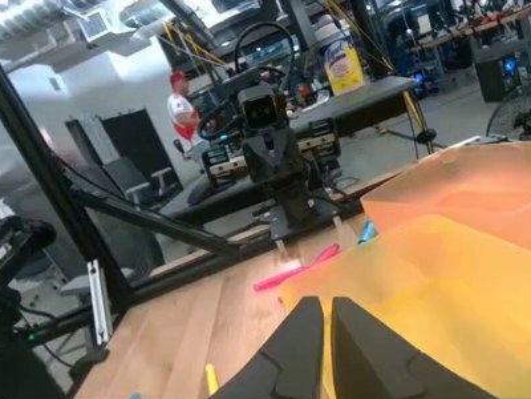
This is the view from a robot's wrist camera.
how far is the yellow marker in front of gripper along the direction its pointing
12.1 in
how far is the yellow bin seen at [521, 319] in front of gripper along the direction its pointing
8.6 in
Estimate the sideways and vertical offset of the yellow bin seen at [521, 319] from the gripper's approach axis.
right by 7.3 in, then down by 5.2 in
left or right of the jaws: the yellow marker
left
